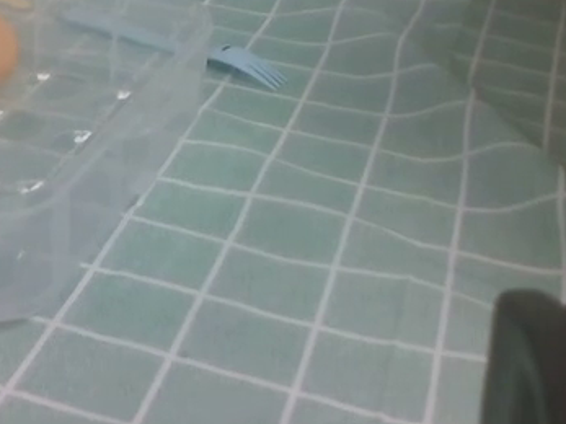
How far is the spot at pixel [548, 185] away from the spot at pixel [212, 328] in inches? Leave out the unit.
7.4

Looking at this photo, what's the depth of the box @ [2, 212] in inches? Leave out the unit. Answer 'N/A' if you can't see it.
13.0

